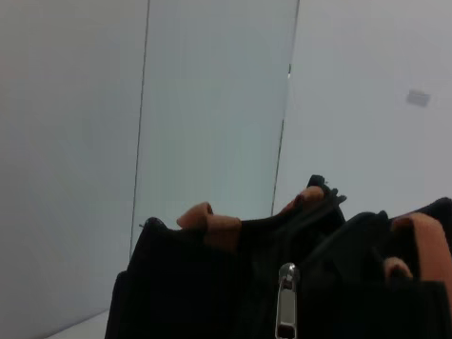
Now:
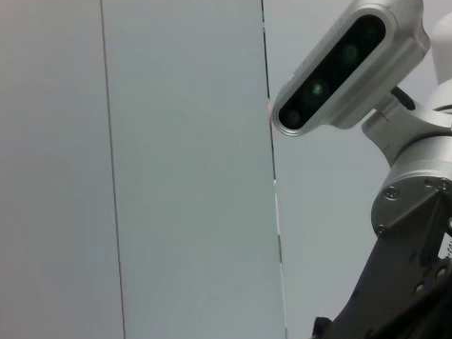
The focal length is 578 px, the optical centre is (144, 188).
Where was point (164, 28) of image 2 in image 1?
out of view
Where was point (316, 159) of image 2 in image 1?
[334, 51]
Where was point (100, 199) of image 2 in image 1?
[131, 56]
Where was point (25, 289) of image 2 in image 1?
[58, 126]
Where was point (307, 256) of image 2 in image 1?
[306, 143]
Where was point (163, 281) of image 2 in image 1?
[174, 142]
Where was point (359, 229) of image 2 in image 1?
[359, 124]
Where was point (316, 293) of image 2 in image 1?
[307, 177]
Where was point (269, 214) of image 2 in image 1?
[279, 98]
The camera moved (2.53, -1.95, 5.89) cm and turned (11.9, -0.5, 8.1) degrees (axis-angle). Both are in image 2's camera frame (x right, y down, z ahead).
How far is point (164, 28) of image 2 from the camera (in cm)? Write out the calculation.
In image 1: out of view, so can't triangulate
Estimated depth ≈ 68.6 cm
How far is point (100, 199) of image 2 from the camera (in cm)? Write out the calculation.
In image 1: (131, 56)
Lens distortion: small
Corrected for the turn = (131, 56) rotated by (-11.9, 0.5, -8.1) degrees = (127, 181)
Disparity in x = 127 - 100 = 27 px
Pixels from centre = 127 - 144 = -17 px
Depth = (focal length × move right - pixels from centre × move ahead) / disparity = (578 × 2.53 - (-17) × 5.89) / 27 = (1462.34 - (-100.13)) / 27 = 1562.47 / 27 = 57.9 cm
